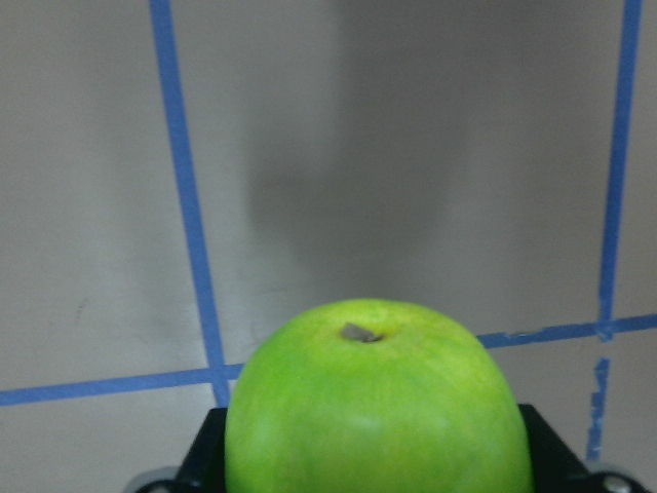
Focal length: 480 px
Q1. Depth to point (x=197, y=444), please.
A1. 12.5 centimeters.

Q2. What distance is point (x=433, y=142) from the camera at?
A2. 26.5 centimeters.

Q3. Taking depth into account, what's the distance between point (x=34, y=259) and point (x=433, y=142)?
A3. 23.2 centimeters.

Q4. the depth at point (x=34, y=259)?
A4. 26.5 centimeters.

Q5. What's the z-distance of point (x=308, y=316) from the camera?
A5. 18.1 centimeters.

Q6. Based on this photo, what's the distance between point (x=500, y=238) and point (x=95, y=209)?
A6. 23.1 centimeters.

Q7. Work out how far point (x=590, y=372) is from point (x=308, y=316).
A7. 23.3 centimeters.

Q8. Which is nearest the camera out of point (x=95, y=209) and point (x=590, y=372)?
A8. Point (x=95, y=209).

